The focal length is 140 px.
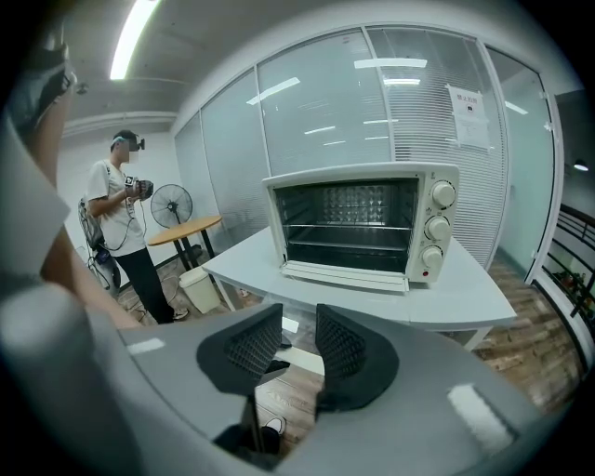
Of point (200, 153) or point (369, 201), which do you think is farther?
point (200, 153)

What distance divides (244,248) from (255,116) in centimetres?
140.6

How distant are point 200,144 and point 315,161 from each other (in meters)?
1.896

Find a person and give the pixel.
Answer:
(120, 214)

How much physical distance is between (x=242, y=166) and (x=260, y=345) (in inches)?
69.37

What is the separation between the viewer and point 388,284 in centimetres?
27.7

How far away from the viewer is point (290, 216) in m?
0.412

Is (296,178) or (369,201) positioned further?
(369,201)

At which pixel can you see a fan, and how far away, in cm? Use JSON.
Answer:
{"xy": [172, 204], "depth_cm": 207.5}

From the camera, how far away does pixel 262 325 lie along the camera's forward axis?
0.082m

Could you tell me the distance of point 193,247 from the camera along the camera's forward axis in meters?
2.839

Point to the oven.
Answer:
(362,223)

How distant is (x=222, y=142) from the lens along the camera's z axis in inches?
57.58

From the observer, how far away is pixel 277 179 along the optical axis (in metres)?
0.315

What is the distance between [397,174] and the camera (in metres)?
0.209

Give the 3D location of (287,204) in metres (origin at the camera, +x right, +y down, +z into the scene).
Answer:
(-0.031, -0.092, 0.394)

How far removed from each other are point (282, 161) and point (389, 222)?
1.142 m

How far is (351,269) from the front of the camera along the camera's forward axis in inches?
13.31

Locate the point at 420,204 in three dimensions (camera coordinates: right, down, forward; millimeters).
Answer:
(227, -58, 210)

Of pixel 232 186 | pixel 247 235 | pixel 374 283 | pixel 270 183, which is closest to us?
pixel 374 283
